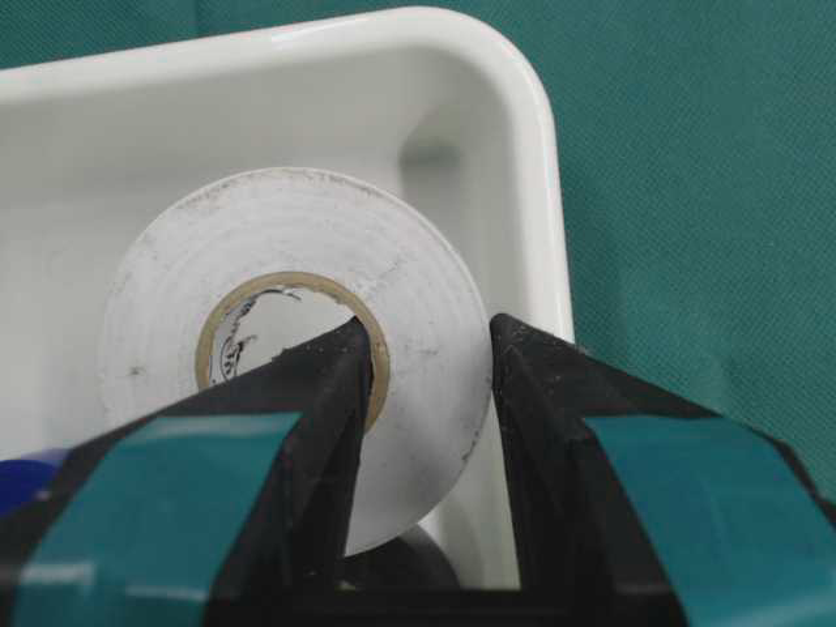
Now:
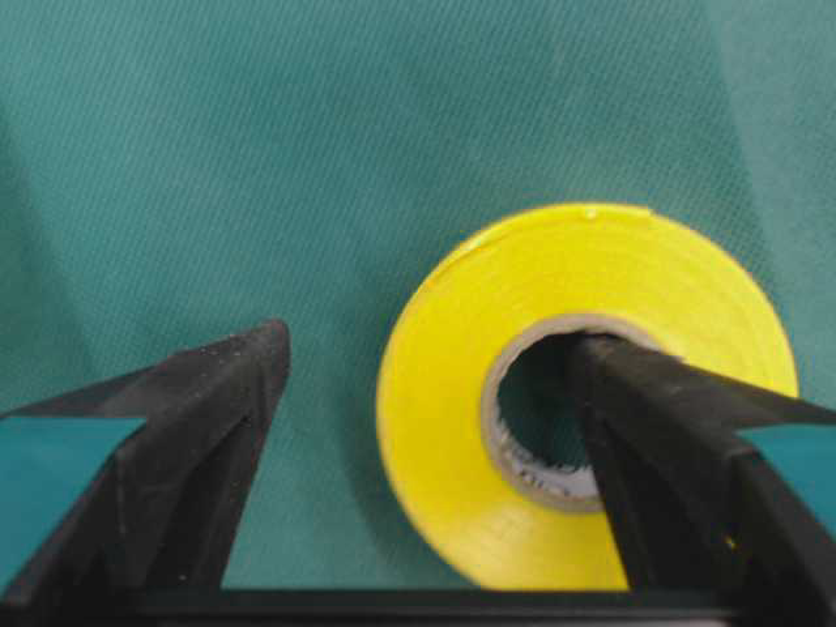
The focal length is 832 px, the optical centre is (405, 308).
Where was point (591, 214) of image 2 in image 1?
out of view
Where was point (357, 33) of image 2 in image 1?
out of view
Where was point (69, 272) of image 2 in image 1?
out of view
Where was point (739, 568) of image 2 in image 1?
on the gripper
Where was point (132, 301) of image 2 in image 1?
out of view
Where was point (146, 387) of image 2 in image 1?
on the gripper
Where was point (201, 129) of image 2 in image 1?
out of view
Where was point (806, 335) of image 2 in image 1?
out of view
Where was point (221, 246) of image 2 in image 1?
out of view
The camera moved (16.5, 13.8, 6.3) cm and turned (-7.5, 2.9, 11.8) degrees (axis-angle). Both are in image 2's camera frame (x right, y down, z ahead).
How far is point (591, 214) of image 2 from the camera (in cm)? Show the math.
In image 1: out of view, so can't triangulate
Estimated depth ≈ 14.4 cm
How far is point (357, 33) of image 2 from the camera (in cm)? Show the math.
In image 1: out of view, so can't triangulate
Estimated depth ≈ 16.1 cm
